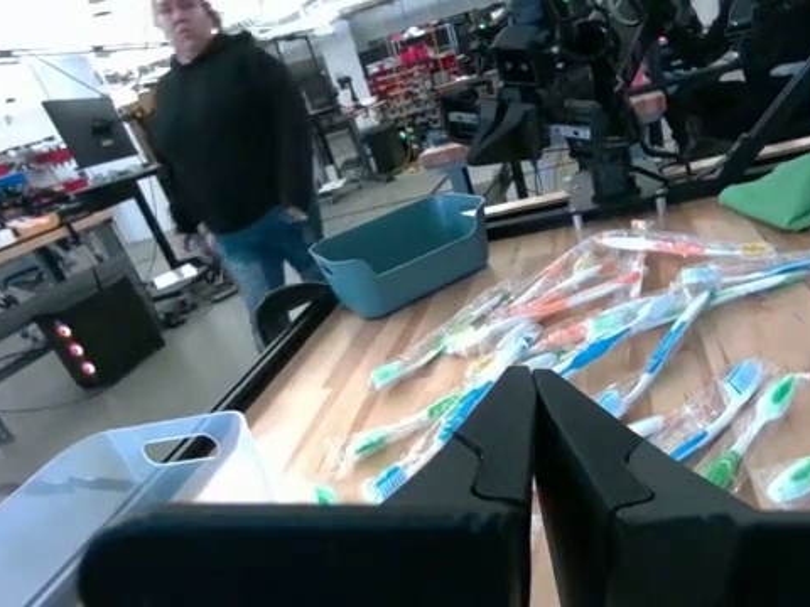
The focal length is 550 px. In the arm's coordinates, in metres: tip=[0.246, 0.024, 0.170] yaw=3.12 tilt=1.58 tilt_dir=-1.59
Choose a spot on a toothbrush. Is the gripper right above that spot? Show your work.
Toothbrush: at (775, 402)
Spot straight below the gripper: below the image
Gap right in the image ≈ 0.128 m
Gap up in the image ≈ 0.187 m
Image right, in the arm's axes = (cos(yaw), sin(yaw)) = (cos(3.12), sin(3.12)) = (-1.000, 0.022)
Image up, in the arm's axes = (-sin(yaw), cos(yaw)) = (-0.022, -1.000)
Move = gap right × image right + gap up × image up = 0.128 × (-1.000, 0.022) + 0.187 × (-0.022, -1.000) = (-0.132, -0.184) m
Goal = tip + move = (0.246, 0.024) + (-0.132, -0.184) = (0.114, -0.160) m
Distance to move = √((-0.132)² + (-0.184)²) = 0.226 m
Lined up (within 0.02 m)? 0.226 ≥ 0.02, so no
